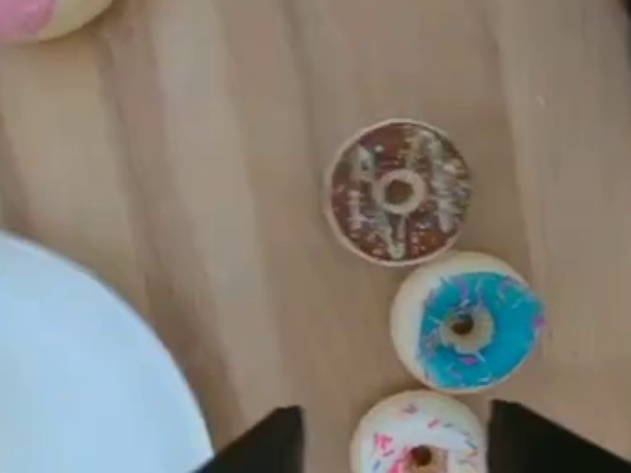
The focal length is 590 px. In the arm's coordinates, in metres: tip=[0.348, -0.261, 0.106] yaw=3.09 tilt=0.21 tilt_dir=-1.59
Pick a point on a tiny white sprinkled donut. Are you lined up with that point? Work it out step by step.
Tiny white sprinkled donut: pixel (421, 459)
Where the gripper would land: (366, 324)
Error right in the image ≈ 0.021 m
Error up in the image ≈ -0.049 m
Image right, in the arm's axes = (cos(yaw), sin(yaw)) = (cos(3.09), sin(3.09)) = (-0.999, 0.052)
Image up, in the arm's axes = (-sin(yaw), cos(yaw)) = (-0.052, -0.999)
Move = error right × image right + error up × image up = 0.021 × (-0.999, 0.052) + (-0.049) × (-0.052, -0.999) = (-0.018, 0.050) m
Goal = tip + move = (0.348, -0.261) + (-0.018, 0.050) = (0.330, -0.211) m
Length of the move = √((-0.018)² + 0.050²) = 0.053 m
Lined up (within 0.02 m)? 0.053 ≥ 0.02, so no
